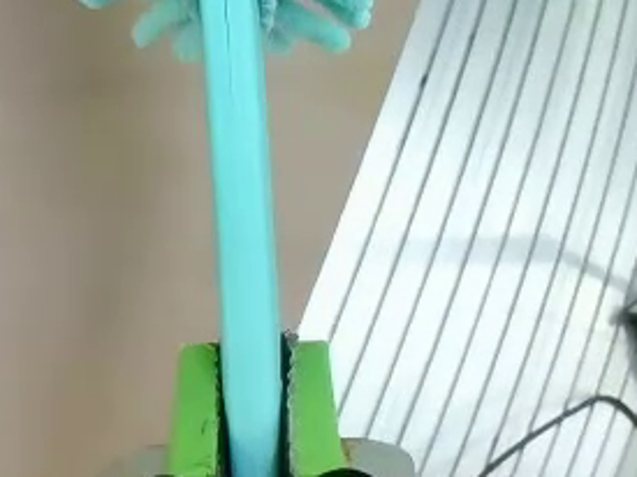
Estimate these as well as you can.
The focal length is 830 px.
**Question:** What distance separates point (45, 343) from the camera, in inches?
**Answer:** approx. 18.1 inches

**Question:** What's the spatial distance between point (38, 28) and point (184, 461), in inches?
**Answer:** approx. 15.9 inches

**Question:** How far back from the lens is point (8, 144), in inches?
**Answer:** approx. 18.0 inches

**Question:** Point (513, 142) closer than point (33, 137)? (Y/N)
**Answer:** N

